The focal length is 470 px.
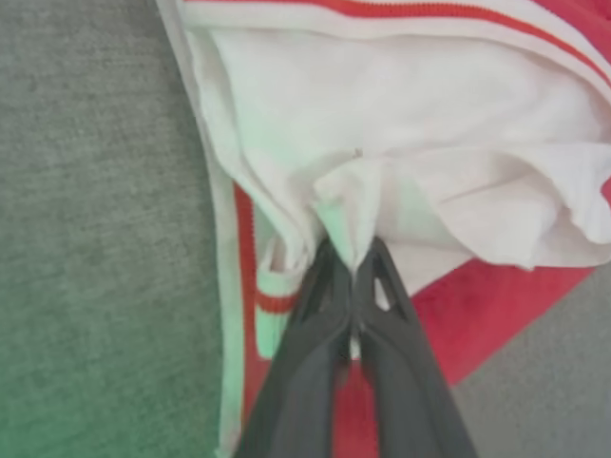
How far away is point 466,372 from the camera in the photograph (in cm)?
15.1

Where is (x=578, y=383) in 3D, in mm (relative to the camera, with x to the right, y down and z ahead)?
(115, 66, 185)

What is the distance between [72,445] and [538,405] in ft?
0.507

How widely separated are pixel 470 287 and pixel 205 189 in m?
0.092

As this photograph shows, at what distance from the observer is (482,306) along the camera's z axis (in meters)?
0.157

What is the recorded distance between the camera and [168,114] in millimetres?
116

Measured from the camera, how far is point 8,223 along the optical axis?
0.098m

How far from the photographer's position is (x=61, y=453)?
0.097 metres

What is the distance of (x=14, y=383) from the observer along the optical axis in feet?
0.311

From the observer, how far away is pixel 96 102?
10.9 centimetres

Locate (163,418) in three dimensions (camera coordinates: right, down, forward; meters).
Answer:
(-0.030, 0.041, 0.106)

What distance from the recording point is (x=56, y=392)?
0.098 metres

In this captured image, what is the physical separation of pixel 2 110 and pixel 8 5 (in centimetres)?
2.4

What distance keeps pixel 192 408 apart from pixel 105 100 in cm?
7.2

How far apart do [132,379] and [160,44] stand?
0.259 feet

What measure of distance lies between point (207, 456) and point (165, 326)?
3.1 cm

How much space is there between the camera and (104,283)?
10.4cm

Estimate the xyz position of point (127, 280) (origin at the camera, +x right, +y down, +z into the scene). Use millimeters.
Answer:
(-38, 11, 106)
